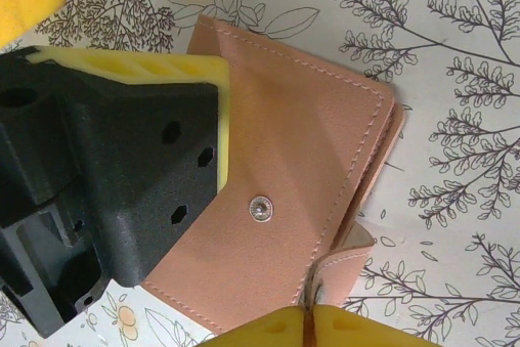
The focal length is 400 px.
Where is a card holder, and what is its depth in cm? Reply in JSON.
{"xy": [301, 163], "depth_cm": 13.0}
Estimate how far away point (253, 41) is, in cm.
13.4
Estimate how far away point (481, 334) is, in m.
0.128
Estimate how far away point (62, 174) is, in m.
0.078
